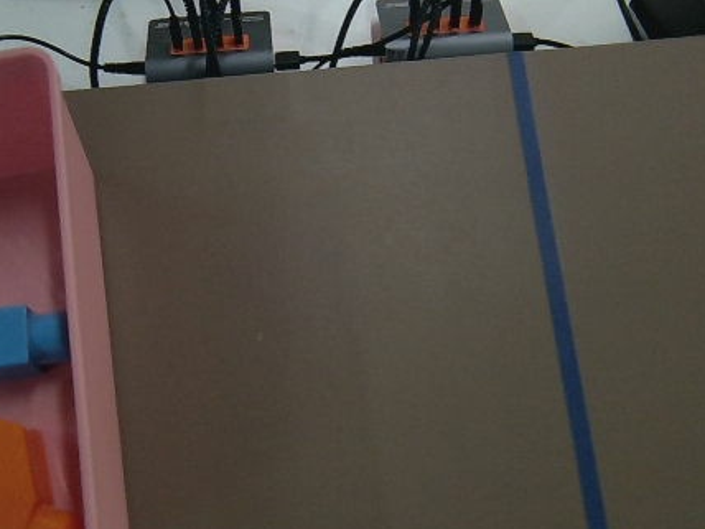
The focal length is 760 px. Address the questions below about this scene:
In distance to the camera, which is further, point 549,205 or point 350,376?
point 549,205

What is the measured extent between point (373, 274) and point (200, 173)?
11.7 centimetres

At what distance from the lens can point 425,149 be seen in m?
0.456

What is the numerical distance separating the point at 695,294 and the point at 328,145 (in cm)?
22.2

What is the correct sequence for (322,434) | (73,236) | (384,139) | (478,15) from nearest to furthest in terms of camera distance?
(73,236), (322,434), (384,139), (478,15)

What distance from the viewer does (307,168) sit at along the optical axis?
1.466 ft

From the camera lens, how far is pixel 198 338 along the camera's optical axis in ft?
1.342

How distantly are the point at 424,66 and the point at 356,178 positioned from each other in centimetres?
8.6

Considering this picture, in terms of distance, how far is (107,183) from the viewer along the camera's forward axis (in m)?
0.435

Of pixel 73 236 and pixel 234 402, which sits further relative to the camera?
pixel 234 402

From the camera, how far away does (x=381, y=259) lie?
16.99 inches

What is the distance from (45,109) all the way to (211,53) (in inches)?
5.46

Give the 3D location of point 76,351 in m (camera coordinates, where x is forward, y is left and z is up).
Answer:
(0.300, 0.112, -0.035)

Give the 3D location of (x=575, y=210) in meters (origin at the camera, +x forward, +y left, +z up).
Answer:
(0.449, -0.127, 0.031)

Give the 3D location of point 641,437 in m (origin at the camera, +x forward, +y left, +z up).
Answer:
(0.408, -0.150, -0.091)

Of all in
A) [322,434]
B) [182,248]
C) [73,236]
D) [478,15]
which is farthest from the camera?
[478,15]

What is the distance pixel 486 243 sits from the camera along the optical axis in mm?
439

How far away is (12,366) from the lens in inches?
14.38

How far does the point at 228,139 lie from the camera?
450 mm

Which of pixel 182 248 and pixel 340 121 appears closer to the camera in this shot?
pixel 182 248

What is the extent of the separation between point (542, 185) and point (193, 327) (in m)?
0.216

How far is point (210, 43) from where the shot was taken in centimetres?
48.8

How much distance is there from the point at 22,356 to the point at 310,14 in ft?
1.209
